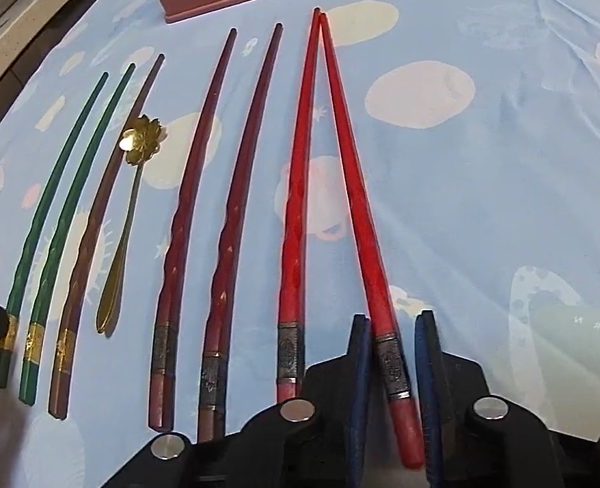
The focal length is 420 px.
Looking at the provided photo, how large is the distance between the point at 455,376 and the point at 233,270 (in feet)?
0.304

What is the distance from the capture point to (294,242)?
0.500 feet

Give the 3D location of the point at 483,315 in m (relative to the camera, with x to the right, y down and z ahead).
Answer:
(0.054, 0.022, 0.118)

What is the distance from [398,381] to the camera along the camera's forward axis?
11.5 centimetres

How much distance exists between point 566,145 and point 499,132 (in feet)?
0.091

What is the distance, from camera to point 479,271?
12.5 cm

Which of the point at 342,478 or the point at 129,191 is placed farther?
the point at 129,191

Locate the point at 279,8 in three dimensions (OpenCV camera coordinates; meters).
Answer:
(-0.021, -0.159, 0.260)

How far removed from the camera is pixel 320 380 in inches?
3.77

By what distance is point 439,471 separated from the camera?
2.60 inches

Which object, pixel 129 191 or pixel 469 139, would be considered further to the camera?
pixel 129 191

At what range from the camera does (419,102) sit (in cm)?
17.0

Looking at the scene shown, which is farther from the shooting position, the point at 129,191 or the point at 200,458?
the point at 129,191

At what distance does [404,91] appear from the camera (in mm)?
176

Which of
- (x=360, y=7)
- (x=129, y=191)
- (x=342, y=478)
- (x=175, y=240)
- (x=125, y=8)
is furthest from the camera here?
(x=125, y=8)

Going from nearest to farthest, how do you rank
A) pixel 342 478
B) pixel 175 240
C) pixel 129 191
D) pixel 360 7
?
pixel 342 478, pixel 175 240, pixel 129 191, pixel 360 7

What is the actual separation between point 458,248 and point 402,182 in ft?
0.114

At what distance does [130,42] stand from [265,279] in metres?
0.284

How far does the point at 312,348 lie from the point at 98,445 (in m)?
0.098

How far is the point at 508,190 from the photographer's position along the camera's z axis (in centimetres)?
13.5

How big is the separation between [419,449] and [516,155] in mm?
109

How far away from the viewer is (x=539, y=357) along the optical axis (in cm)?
10.5

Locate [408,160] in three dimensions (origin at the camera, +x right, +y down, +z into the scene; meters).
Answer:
(0.041, -0.032, 0.156)
